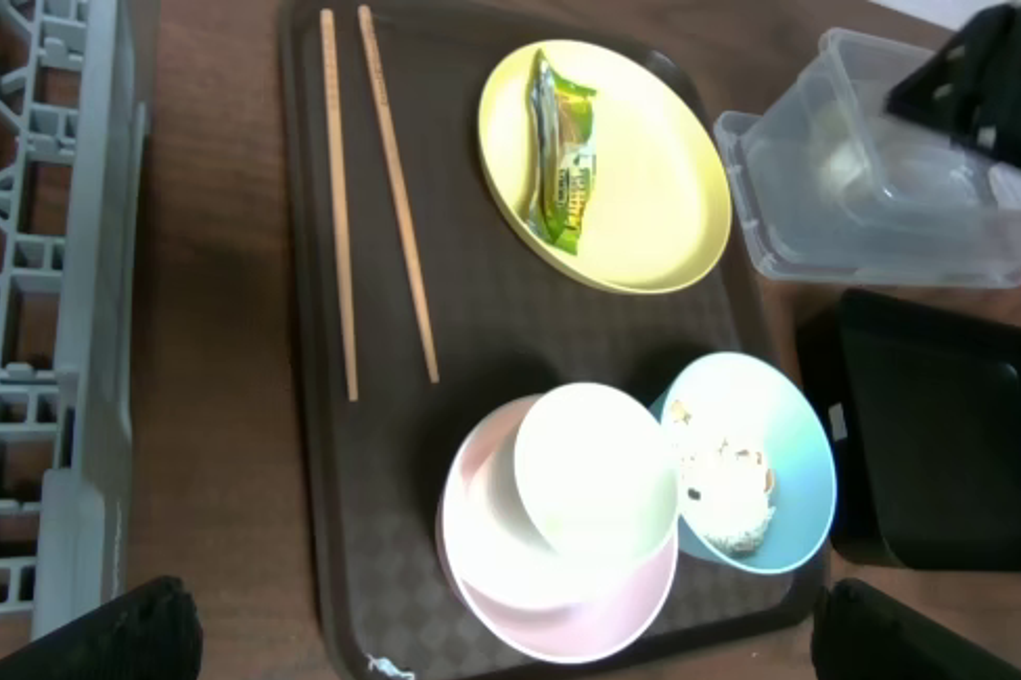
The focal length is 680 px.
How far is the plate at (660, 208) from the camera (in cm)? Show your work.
True span ≈ 18.6 cm
Edges: (490, 74), (713, 264)
Apparent span = √((713 − 490)² + (264 − 74)²) = 293 px
Depth = focal length × true span ÷ apparent span = 680 × 18.6 ÷ 293 = 43.2 cm
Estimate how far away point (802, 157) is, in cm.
45.9
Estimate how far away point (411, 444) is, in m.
0.34
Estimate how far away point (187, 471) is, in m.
0.29
